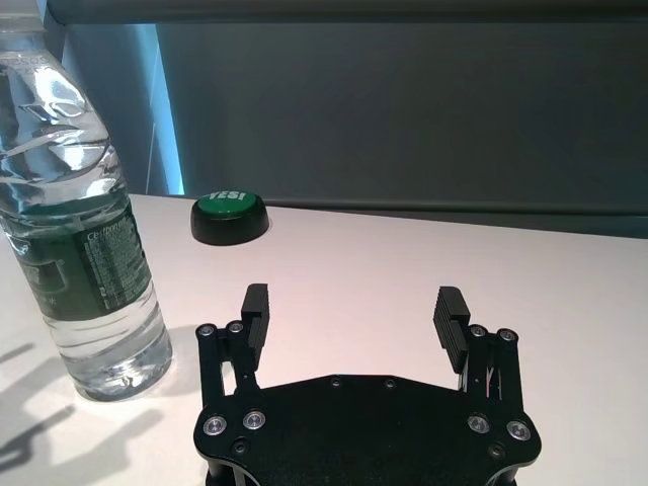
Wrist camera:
**Question:** What distance separates the green button at [230, 215] from the camera?
**Answer:** 41.8 cm

**Question:** Compute the depth of the point at [127, 448] in camera coordinates.
**Answer:** 22.7 cm

**Question:** Distance of the point at [524, 206] relative to the green button at [230, 215]?
**Answer:** 63.7 cm

**Question:** What's the depth of the point at [524, 206] in this frame?
**Answer:** 80.5 cm

**Question:** From where this photo was taken, how far away is the point at [100, 60]?
**Answer:** 78.3 cm

**Question:** Does the point at [618, 398] or the point at [458, 145] sit farther from the camera?
**Answer:** the point at [458, 145]

**Question:** Checking: how far is the point at [267, 189] from my camera right now?
**Answer:** 105.9 cm

